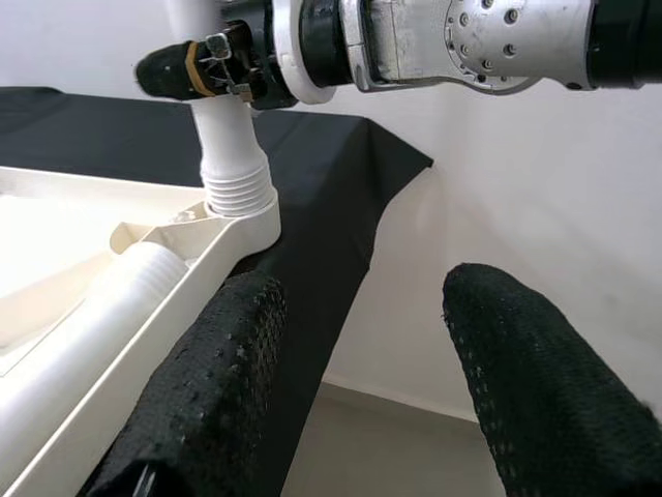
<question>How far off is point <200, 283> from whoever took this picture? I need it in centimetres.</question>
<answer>23.8 centimetres, roughly.</answer>
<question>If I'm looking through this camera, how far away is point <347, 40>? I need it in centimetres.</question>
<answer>Its depth is about 20.7 centimetres.</answer>
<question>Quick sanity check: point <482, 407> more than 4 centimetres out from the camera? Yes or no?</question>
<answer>Yes.</answer>
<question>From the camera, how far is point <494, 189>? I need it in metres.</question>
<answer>Roughly 0.584 metres.</answer>
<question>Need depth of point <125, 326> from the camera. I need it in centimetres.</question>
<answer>Close to 19.9 centimetres.</answer>
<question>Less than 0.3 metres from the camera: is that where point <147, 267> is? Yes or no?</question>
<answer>Yes.</answer>
